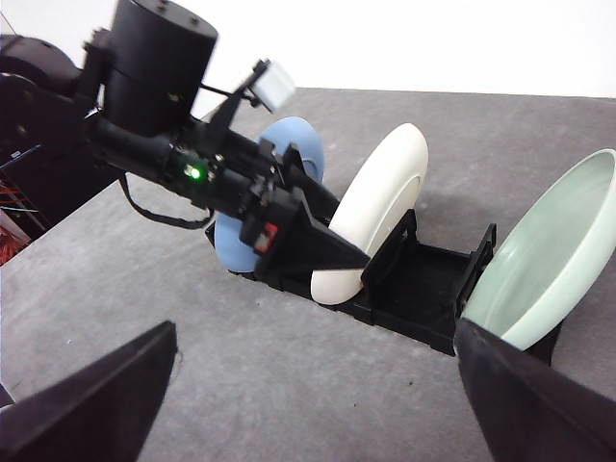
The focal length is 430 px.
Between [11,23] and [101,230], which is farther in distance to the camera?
[11,23]

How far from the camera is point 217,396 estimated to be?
1.490 feet

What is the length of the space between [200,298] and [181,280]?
0.190 feet

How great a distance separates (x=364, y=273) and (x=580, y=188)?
0.657ft

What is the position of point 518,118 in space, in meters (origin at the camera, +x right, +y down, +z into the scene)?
(0.302, -0.166, 0.654)

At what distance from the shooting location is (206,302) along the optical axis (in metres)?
0.564

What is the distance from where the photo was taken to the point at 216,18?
3.280 ft

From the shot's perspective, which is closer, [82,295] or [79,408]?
[79,408]

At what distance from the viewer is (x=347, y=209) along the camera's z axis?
356mm

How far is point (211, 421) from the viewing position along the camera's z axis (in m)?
0.435

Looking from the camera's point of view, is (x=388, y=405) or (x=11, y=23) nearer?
(x=388, y=405)

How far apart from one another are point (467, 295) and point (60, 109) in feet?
1.225

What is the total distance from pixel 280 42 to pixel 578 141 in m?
0.622

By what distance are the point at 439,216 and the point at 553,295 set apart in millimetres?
297

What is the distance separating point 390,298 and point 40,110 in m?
0.355

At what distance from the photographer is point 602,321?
395mm

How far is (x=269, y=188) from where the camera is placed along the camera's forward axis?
31.0 centimetres

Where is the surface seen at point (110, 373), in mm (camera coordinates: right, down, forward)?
(-43, 30, 90)

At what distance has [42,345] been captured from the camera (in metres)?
0.598

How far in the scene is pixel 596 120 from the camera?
597 mm

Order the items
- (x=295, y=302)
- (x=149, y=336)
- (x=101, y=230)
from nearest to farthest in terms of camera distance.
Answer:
(x=149, y=336)
(x=295, y=302)
(x=101, y=230)

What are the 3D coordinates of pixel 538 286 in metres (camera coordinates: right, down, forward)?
(0.182, 0.046, 0.359)

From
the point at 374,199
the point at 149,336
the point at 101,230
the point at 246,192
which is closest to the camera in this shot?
the point at 149,336
